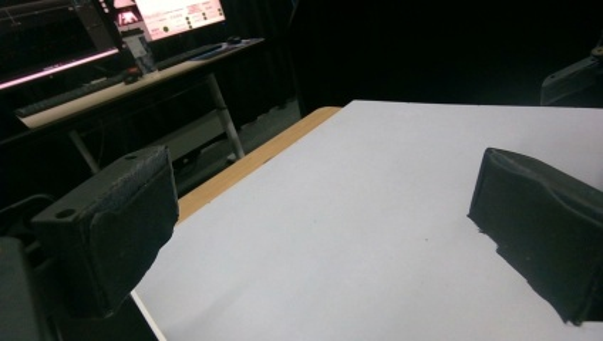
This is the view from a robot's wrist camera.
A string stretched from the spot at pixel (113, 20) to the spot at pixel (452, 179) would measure 1622 mm.
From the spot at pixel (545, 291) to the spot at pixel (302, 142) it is 506 mm.
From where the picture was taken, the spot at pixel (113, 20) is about 1399 mm away.
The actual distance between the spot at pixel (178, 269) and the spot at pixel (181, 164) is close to 1969 mm.
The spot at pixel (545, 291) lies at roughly 71 mm from the camera.
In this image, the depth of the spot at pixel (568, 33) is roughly 796 mm.
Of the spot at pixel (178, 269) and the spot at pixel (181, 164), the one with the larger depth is the spot at pixel (181, 164).
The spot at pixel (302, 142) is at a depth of 567 mm.
